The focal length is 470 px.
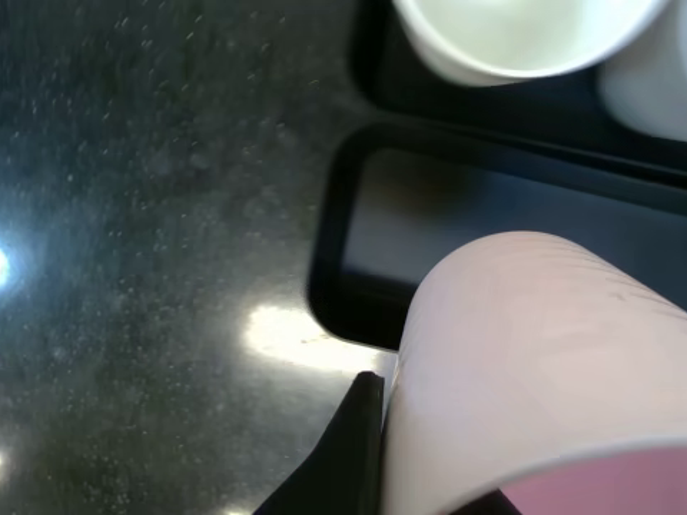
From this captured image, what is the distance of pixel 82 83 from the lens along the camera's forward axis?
0.737 ft

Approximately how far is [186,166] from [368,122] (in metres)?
0.089

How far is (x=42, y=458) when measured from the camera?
0.831 feet

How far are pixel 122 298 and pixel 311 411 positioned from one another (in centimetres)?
11.0

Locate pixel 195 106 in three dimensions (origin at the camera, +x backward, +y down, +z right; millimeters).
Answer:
(-221, -71, -69)

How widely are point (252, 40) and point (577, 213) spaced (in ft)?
0.556

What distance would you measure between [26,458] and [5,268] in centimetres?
10.3

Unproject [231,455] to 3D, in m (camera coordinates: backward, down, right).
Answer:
(-0.242, 0.103, -0.058)

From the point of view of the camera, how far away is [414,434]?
7.5 cm

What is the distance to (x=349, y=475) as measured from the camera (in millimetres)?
66

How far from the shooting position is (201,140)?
0.223m

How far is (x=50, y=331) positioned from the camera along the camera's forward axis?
243 mm

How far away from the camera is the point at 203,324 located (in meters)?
0.234

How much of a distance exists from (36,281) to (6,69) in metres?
0.102

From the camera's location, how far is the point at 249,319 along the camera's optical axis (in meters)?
0.231

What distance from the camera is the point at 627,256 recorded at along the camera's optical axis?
0.209 meters

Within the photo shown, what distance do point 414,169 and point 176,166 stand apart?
0.370 feet

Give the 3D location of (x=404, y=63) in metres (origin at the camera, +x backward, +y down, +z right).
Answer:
(-0.208, -0.088, 0.028)
